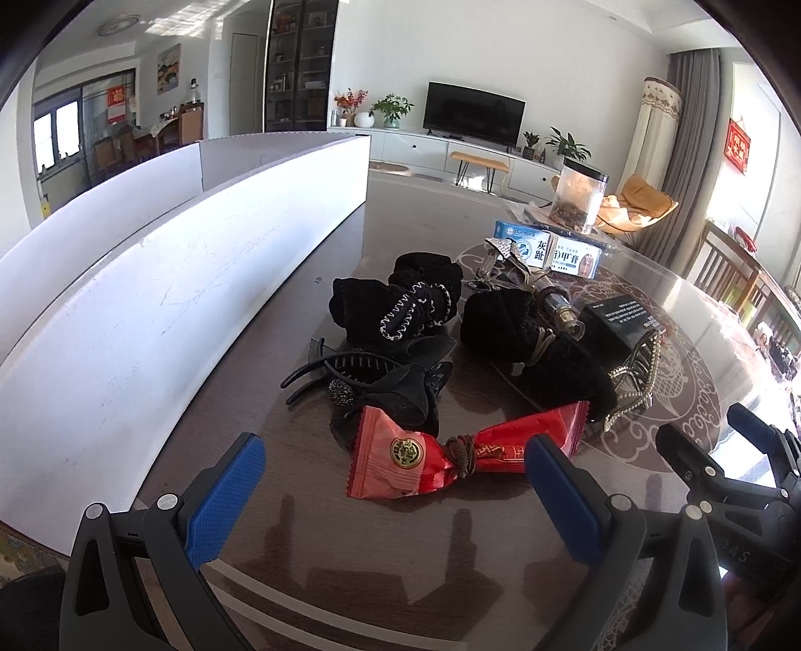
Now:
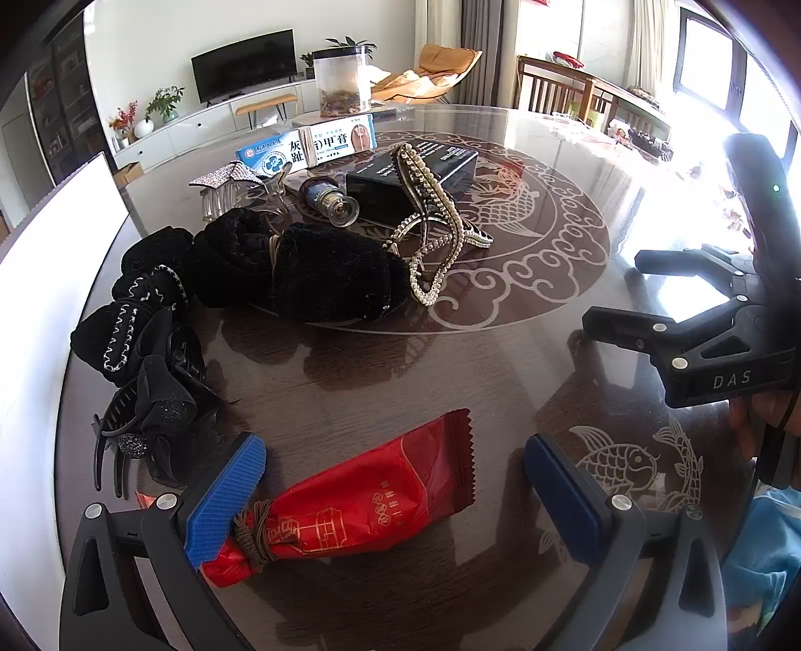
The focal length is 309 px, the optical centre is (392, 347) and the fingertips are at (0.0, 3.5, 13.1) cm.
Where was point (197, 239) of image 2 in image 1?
[496, 295]
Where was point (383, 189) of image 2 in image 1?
[605, 330]
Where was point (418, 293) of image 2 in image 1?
[605, 421]
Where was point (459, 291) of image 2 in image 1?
[620, 431]
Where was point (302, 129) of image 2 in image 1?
[552, 235]
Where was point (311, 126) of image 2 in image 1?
[559, 236]
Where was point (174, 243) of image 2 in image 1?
[454, 274]
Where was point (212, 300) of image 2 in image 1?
[473, 340]
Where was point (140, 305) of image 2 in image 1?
[417, 304]
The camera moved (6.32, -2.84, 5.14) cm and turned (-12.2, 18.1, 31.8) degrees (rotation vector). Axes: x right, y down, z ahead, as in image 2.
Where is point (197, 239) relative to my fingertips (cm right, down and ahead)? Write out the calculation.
Match in image 1: (496, 295)
Lens distortion: too large to triangulate
Estimated depth ≈ 11.7 cm
Right of the camera ≈ -9.1 cm
Down from the camera ≈ -5.1 cm
From the fingertips = (right, down, depth) - fingertips = (-9.1, -5.1, 11.7) - (0.0, 3.5, 13.1) = (-9.1, -8.6, -1.4) cm
Would the fingertips close on that exact spot? no
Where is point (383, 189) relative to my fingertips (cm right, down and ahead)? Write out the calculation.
Match in image 1: (605, 330)
Lens distortion: too large to triangulate
Estimated depth ≈ 16.8 cm
Right of the camera ≈ -0.5 cm
Down from the camera ≈ -9.5 cm
From the fingertips = (right, down, depth) - fingertips = (-0.5, -9.5, 16.8) - (0.0, 3.5, 13.1) = (-0.5, -13.0, 3.7) cm
Would the fingertips close on that exact spot? no
